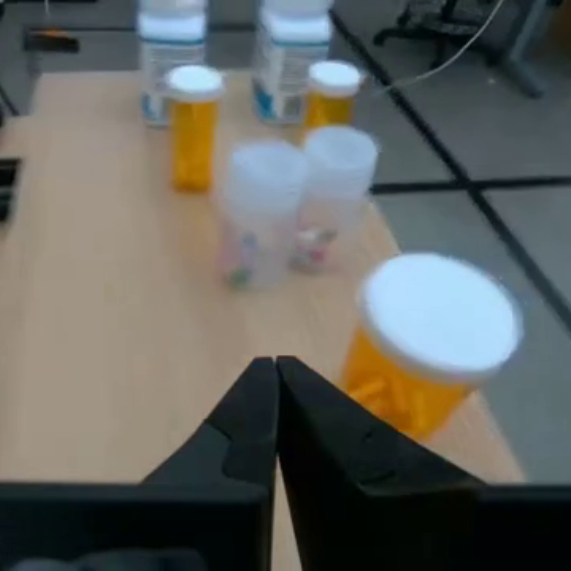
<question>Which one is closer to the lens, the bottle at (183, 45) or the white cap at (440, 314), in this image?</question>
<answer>white cap</answer>
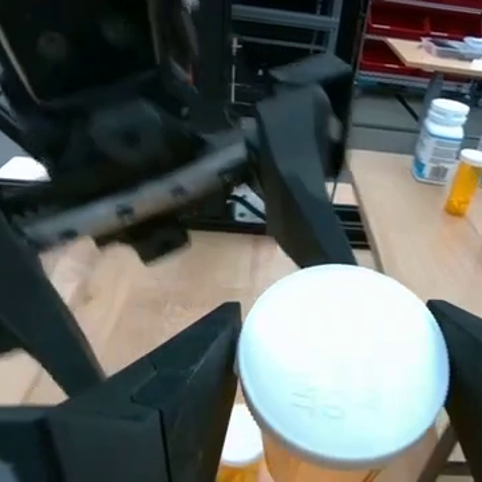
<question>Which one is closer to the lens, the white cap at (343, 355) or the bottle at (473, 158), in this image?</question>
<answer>white cap</answer>
